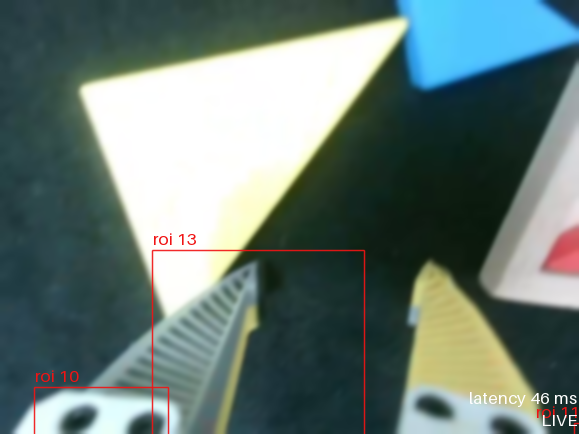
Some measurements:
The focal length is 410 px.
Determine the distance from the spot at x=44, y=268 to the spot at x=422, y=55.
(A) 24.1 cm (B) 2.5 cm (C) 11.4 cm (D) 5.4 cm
C
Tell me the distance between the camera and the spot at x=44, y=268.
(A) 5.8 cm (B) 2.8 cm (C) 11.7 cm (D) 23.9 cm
C
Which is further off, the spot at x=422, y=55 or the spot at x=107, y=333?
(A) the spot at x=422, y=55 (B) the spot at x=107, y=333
B
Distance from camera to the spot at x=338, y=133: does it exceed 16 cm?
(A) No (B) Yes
A
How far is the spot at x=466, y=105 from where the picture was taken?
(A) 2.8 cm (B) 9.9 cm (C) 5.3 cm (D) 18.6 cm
B
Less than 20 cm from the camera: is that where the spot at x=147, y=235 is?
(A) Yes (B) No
A
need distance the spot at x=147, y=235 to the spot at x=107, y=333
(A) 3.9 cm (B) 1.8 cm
A
